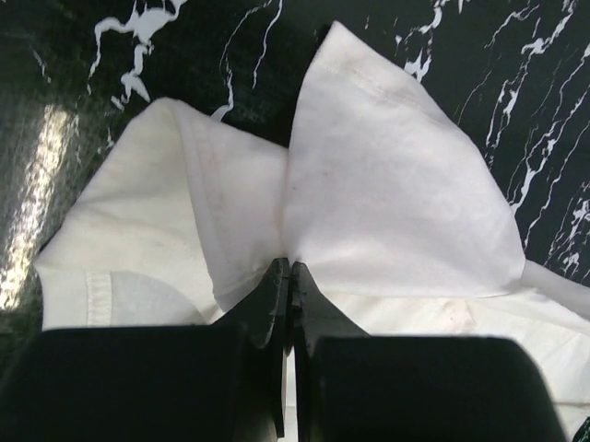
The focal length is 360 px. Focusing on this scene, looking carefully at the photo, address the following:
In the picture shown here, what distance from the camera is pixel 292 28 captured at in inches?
6.84

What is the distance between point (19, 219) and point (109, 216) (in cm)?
3.5

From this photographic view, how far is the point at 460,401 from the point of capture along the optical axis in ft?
0.101

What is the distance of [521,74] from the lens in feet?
0.804

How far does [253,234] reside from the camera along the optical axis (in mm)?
166

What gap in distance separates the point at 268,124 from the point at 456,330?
240 mm

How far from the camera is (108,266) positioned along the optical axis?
0.572ft

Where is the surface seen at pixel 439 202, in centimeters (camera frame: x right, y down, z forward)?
(8.4, -1.3, 21.2)

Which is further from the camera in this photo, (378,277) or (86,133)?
(378,277)

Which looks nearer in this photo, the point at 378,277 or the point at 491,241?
the point at 378,277

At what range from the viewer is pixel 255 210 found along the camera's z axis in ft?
0.559

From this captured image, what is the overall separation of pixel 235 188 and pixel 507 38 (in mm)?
204

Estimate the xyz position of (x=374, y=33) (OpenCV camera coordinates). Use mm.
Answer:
(42, -103, 192)

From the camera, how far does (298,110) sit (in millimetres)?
181

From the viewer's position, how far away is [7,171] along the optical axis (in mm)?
147

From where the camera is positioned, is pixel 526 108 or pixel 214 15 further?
pixel 526 108

